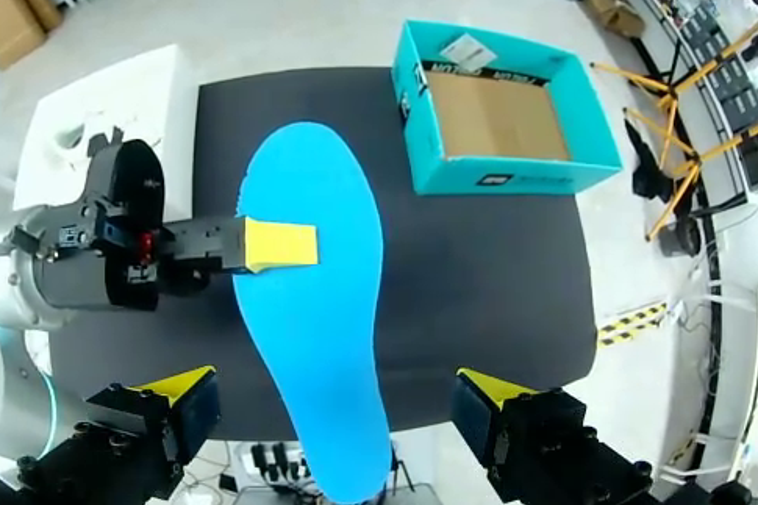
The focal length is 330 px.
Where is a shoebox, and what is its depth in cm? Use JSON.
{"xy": [502, 107], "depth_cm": 59.9}
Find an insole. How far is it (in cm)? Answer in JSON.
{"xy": [314, 311], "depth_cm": 18.1}
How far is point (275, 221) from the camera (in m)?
0.186
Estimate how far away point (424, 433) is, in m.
1.113
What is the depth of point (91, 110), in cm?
49.3
